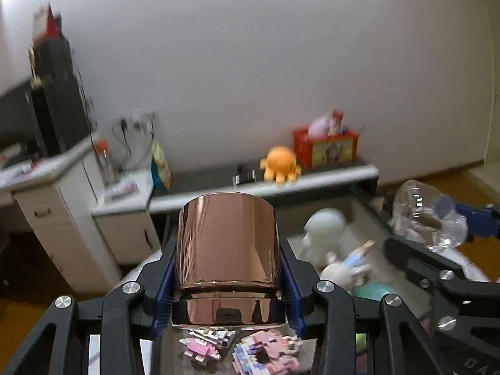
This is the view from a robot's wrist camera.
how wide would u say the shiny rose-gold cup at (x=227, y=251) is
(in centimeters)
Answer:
4.0 centimeters.
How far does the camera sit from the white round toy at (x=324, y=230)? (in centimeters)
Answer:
25.2 centimeters.
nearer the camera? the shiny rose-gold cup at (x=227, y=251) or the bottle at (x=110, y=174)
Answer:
The shiny rose-gold cup.
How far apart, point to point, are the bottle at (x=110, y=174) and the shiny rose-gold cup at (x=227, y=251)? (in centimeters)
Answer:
128.6 centimeters.
